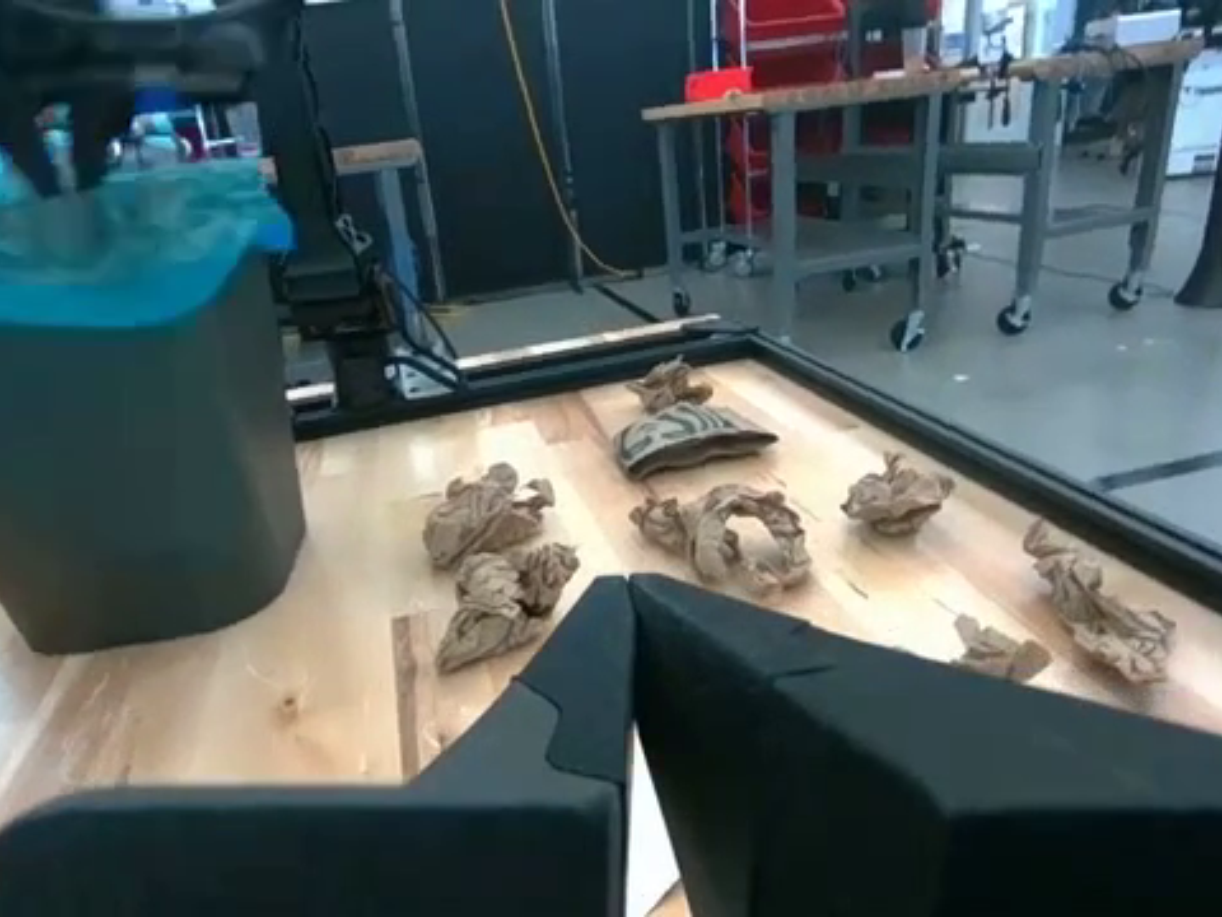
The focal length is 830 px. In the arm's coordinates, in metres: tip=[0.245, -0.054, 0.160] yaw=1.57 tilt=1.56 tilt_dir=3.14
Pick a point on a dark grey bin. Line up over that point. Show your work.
Dark grey bin: pixel (92, 441)
Going straight down, the gripper lands: below the picture
Error right in the picture ≈ -0.219 m
Error up in the picture ≈ 0.250 m
Picture right, in the arm's axes = (cos(yaw), sin(yaw)) = (cos(1.57), sin(1.57)) = (0.001, 1.000)
Picture up, in the arm's axes = (-sin(yaw), cos(yaw)) = (-1.000, 0.001)
Move = error right × picture right + error up × picture up = -0.219 × (0.001, 1.000) + 0.250 × (-1.000, 0.001) = (-0.250, -0.219) m
Target = tip + move = (0.245, -0.054) + (-0.250, -0.219) = (-0.005, -0.273) m
Distance to move = √((-0.250)² + (-0.219)²) = 0.332 m
Lined up to begin with (within 0.02 m)? 0.332 ≥ 0.02, so no
